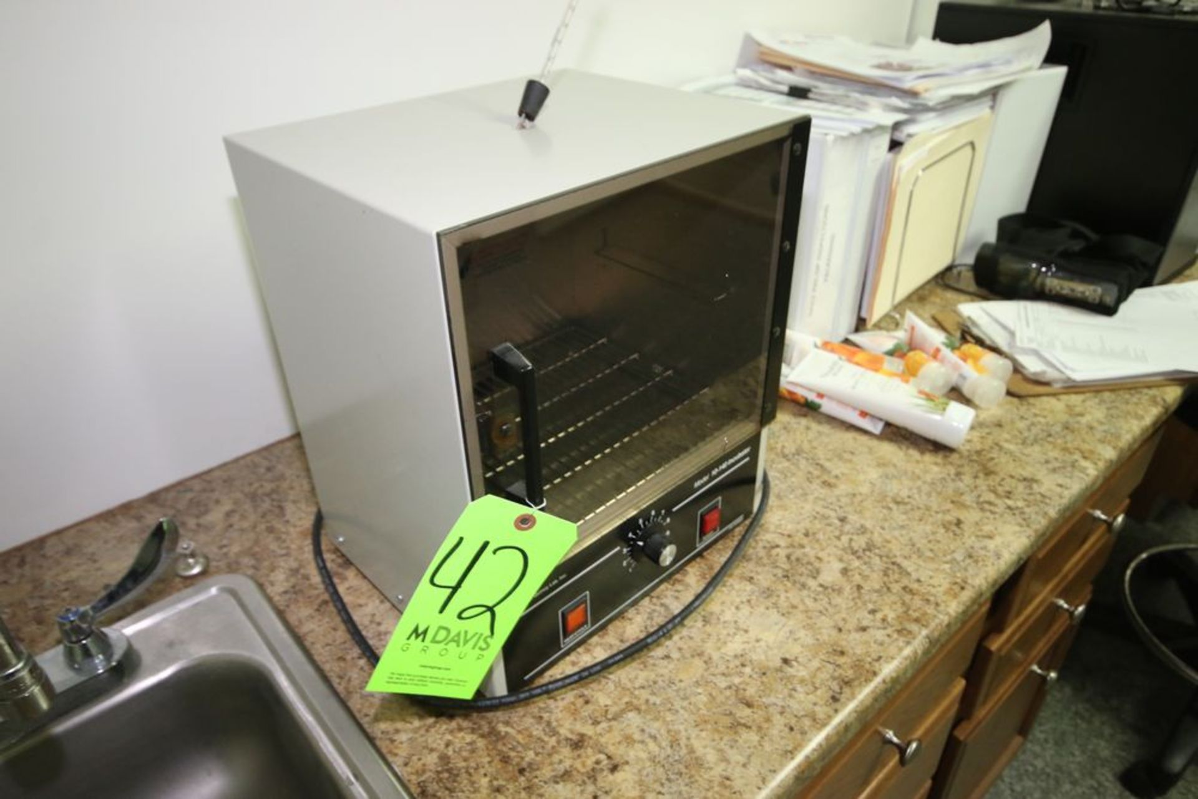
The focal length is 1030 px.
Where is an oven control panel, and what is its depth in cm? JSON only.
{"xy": [630, 562], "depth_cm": 87.1}
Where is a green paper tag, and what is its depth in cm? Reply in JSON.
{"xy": [472, 598], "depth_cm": 74.7}
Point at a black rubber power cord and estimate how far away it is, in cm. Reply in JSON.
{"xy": [556, 682], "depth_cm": 84.0}
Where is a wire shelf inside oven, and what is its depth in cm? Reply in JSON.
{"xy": [597, 421], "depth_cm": 87.5}
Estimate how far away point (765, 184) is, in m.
0.86
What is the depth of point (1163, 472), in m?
1.68
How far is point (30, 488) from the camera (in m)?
0.98
